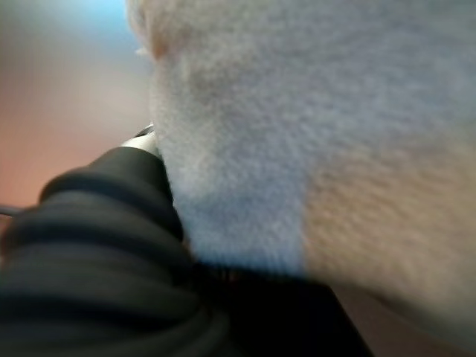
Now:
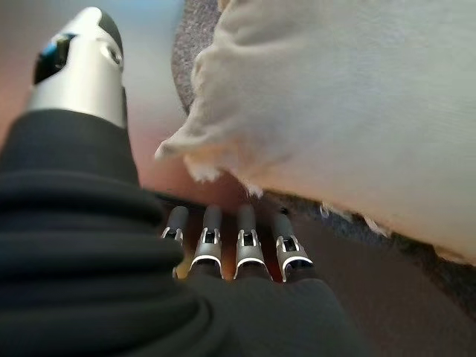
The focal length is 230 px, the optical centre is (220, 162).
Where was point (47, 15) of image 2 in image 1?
[25, 55]
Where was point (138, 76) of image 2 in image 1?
[125, 109]
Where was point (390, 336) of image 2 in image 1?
out of view
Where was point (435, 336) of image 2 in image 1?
out of view
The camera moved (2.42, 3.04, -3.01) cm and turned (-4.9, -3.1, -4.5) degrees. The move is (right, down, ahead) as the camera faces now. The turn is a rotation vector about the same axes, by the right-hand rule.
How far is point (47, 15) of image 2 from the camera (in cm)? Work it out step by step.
Match in image 1: (25, 55)
Lens distortion: too large to triangulate
Estimated depth ≈ 61.3 cm
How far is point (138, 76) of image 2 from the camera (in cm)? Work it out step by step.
Match in image 1: (125, 109)
Lens distortion: small
Corrected for the turn = (125, 109) rotated by (4.9, 3.1, 4.5) degrees = (142, 82)
Disparity in y = 82 - 76 = 6 px, too small to triangulate
Estimated depth ≈ 73.5 cm
